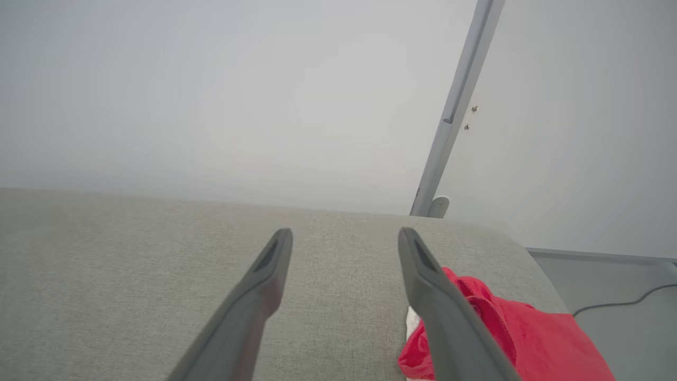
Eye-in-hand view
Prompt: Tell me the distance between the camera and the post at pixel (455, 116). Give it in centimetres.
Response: About 57.6 cm.

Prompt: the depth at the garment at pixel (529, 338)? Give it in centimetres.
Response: About 22.9 cm.

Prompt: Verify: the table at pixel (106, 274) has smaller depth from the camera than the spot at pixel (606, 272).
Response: Yes.

